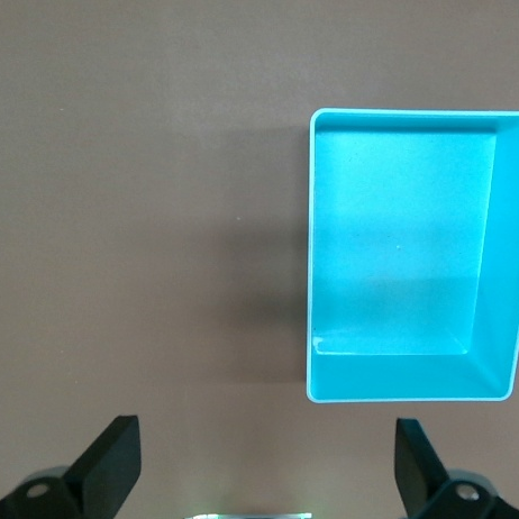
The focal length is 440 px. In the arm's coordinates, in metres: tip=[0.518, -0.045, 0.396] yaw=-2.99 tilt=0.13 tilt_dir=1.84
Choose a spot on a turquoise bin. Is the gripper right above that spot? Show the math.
Turquoise bin: at (426, 197)
Going straight down, the gripper lands at: (283, 242)
Gap right in the picture: about 0.179 m
Gap up in the picture: about 0.055 m
Picture right, in the arm's axes = (cos(yaw), sin(yaw)) = (cos(-2.99), sin(-2.99)) = (-0.989, -0.151)
Picture up, in the arm's axes = (-sin(yaw), cos(yaw)) = (0.151, -0.989)
Move = gap right * picture right + gap up * picture up = 0.179 * (-0.989, -0.151) + 0.055 * (0.151, -0.989) = (-0.169, -0.081) m
Goal = tip + move = (0.518, -0.045) + (-0.169, -0.081) = (0.349, -0.126) m
Length of the move = sqrt((-0.169)^2 + (-0.081)^2) = 0.187 m
Lined up (within 0.02 m)? 0.187 >= 0.02, so no
